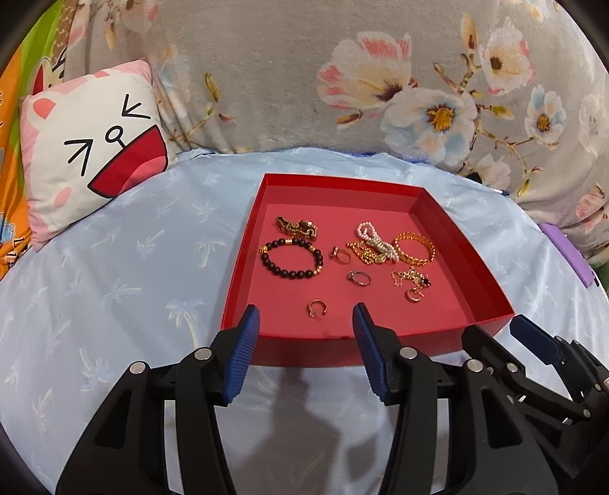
Straight-line distance, point (173, 417) to point (259, 260)? [centimetres] Round it. Answer in a sentence.
The straight-line distance between point (173, 417) and point (259, 260) is 17 centimeters.
Could you estimate how far point (125, 312) is from the camera? [centimetres] Round it. Answer in a sentence.
From where the picture was taken, point (125, 312) is about 17 centimeters away.
how far is it point (151, 243) to point (125, 312)
[centimetres] Round it. Answer in a sentence.
Measured in 3D, the distance from point (151, 243) to point (125, 312) is 11 centimeters.
Is point (173, 417) nearer the camera than point (399, 344), or is it the reverse? Answer in a sentence.
Measured from the camera, the closer of point (173, 417) and point (399, 344) is point (399, 344).
Point (259, 260) or point (180, 296): which one is farther away from the camera? Answer in a sentence.
Between point (259, 260) and point (180, 296), the object deeper in the scene is point (259, 260).
